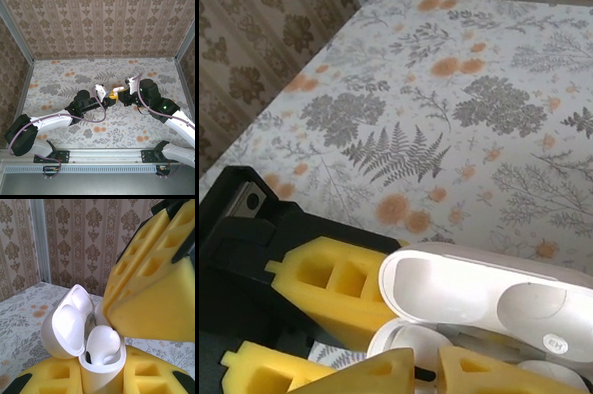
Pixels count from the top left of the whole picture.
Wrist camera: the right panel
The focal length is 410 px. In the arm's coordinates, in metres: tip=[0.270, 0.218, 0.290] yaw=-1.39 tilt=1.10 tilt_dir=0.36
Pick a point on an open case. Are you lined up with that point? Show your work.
Open case: pixel (503, 308)
Going straight down, the gripper lands at: (438, 375)
Error right in the image ≈ 0.018 m
Error up in the image ≈ 0.011 m
Image right, in the arm's axes = (cos(yaw), sin(yaw)) = (cos(-1.39), sin(-1.39)) = (0.180, -0.984)
Image up, in the arm's axes = (-sin(yaw), cos(yaw)) = (0.984, 0.180)
Move = error right · image right + error up · image up = 0.018 · (0.180, -0.984) + 0.011 · (0.984, 0.180) = (0.014, -0.016) m
Goal = tip + move = (0.270, 0.218) + (0.014, -0.016) = (0.284, 0.202) m
Length of the move = √(0.014² + (-0.016)²) = 0.021 m
Lined up (within 0.02 m)? 0.021 ≥ 0.02, so no
